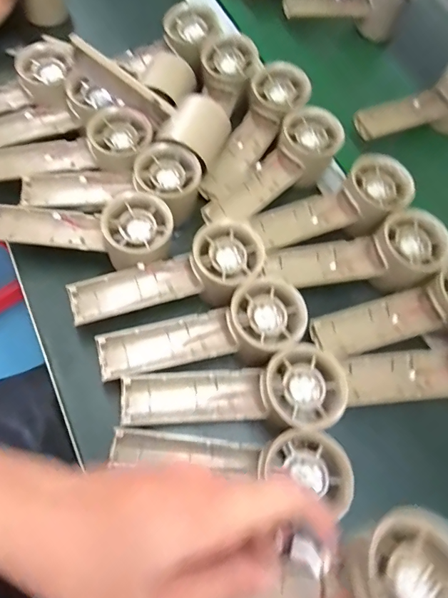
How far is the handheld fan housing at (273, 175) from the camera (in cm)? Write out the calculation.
Edge pixels: (314, 106), (207, 222)
Real size ≈ 14.7 cm
Size in the image = √((314 - 207)² + (222 - 106)²) = 158 px
Focal length ≈ 420 px
Distance = focal length × real size / size in the image = 420 × 14.7 / 158 = 39.1 cm
